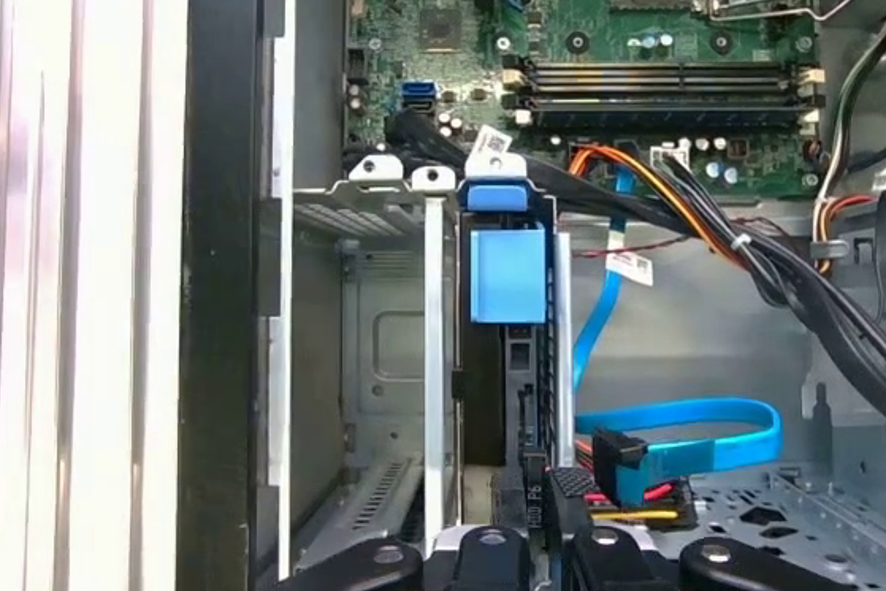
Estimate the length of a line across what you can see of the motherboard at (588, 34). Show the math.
Actual size ≈ 24.5 cm
Edge pixels: (351, 34), (815, 34)
Size in pixels = 815 - 351 = 464 px
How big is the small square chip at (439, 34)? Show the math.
Actual size ≈ 2.2 cm
Edge pixels: (439, 10), (439, 51)
Size in pixels = 51 - 10 = 41 px
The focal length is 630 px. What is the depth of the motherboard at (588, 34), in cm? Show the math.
Depth = focal length · actual size / size in pixels = 630 · 24.5 / 464 = 33.3 cm
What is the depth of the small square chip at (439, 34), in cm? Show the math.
Depth = focal length · actual size / size in pixels = 630 · 2.2 / 41 = 33.8 cm
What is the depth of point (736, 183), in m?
0.323
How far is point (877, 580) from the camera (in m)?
0.216
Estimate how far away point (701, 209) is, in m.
0.273
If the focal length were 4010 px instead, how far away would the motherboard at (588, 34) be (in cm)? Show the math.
Depth = focal length · actual size / size in pixels = 4010 · 24.5 / 464 = 211.7 cm
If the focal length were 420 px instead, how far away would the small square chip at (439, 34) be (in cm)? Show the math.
Depth = focal length · actual size / size in pixels = 420 · 2.2 / 41 = 22.5 cm
